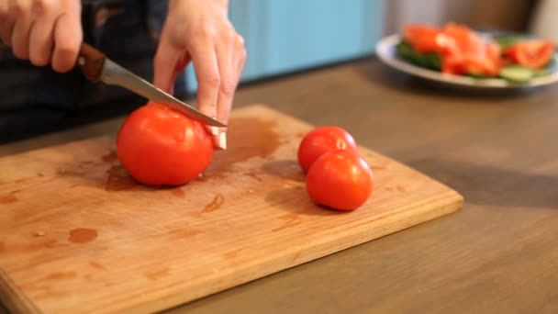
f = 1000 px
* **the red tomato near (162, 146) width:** 8 centimetres.
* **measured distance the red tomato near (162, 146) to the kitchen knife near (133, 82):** 7 centimetres.
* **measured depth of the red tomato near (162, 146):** 84 centimetres.
